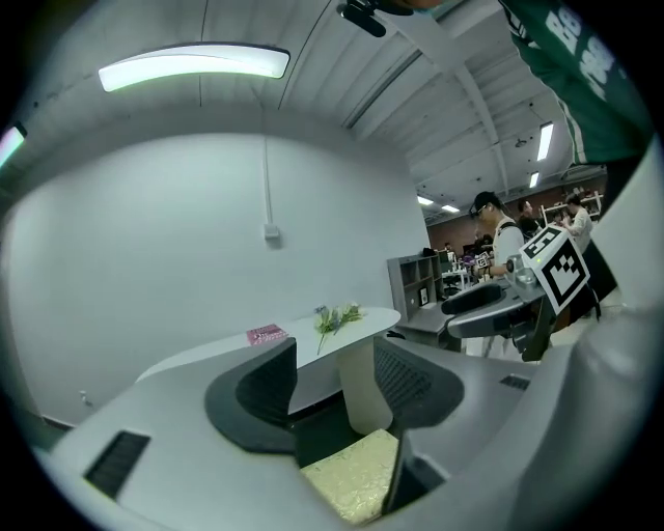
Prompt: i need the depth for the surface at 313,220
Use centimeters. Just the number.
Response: 107.5

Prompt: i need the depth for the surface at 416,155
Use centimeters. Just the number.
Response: 195.6

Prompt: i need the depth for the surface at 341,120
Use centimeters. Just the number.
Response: 131.0

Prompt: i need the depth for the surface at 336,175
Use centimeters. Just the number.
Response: 122.8

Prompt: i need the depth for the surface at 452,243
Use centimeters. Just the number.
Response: 494.2

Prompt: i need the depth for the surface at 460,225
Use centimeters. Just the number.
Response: 470.7

